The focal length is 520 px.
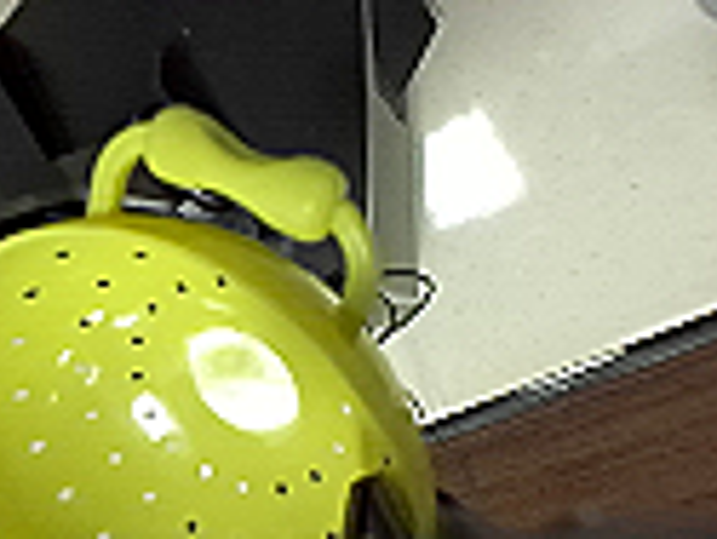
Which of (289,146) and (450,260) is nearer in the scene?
(289,146)

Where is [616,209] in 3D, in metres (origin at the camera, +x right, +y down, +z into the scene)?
(0.362, -0.085, 0.765)

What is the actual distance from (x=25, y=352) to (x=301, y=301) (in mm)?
82

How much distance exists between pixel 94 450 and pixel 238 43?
17.02 inches

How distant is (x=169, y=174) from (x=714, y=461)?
3.141ft

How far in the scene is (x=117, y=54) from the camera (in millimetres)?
560

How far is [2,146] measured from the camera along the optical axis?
1.936 ft

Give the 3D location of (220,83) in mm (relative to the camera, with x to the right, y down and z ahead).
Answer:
(-135, -183, 498)

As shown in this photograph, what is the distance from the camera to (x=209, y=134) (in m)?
0.15

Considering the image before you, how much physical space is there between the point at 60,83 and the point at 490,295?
665 millimetres

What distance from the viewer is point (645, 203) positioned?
0.76 meters

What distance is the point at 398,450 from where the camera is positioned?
0.15m

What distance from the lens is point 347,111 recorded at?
18.52 inches

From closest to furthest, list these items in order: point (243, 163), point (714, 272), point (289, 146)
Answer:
point (243, 163)
point (289, 146)
point (714, 272)

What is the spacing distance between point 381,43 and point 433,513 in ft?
1.45

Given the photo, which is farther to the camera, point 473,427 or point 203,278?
point 473,427

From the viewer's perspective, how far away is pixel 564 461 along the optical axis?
885 mm

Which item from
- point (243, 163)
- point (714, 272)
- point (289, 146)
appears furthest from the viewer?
point (714, 272)

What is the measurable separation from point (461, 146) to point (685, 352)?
17.46 inches

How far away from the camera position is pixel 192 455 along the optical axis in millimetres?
157

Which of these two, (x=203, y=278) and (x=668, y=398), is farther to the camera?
(x=668, y=398)

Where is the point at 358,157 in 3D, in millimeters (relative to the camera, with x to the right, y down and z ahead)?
(-1, -103, 475)

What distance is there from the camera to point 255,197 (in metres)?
0.14
